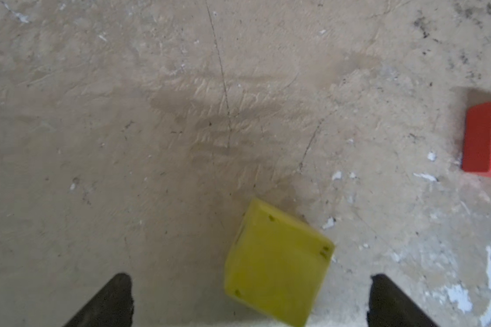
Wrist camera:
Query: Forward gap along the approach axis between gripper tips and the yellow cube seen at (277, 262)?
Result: 0.7 centimeters
